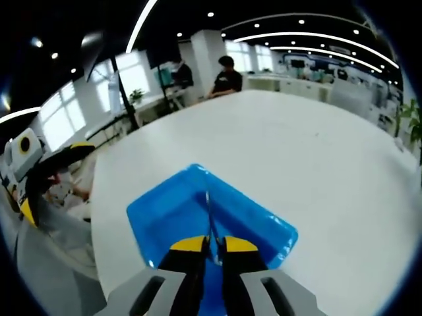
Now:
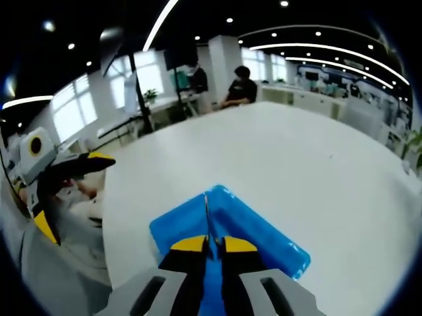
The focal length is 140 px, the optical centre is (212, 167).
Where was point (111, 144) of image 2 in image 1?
[101, 147]
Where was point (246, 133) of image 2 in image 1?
[228, 119]
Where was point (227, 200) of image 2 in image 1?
[203, 178]
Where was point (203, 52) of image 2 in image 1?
[186, 48]
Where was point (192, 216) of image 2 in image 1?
[170, 198]
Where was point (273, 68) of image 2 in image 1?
[259, 59]
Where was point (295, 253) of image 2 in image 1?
[278, 228]
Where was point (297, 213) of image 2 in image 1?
[282, 189]
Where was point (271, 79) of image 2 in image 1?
[256, 70]
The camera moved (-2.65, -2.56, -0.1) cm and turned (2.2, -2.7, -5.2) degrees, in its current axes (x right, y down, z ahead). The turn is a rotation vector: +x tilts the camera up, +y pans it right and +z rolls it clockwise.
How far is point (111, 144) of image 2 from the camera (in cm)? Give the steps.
In image 1: (101, 147)
Lens distortion: too large to triangulate
Depth ≈ 275.1 cm
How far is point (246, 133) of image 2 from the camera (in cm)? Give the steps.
In image 1: (228, 119)
Lens distortion: small
With the camera's turn undone = (228, 119) rotated by (-2.2, 2.7, 5.2) degrees = (239, 127)
Parallax in x = 239 - 246 = -7 px, too small to triangulate
Depth ≈ 49.0 cm
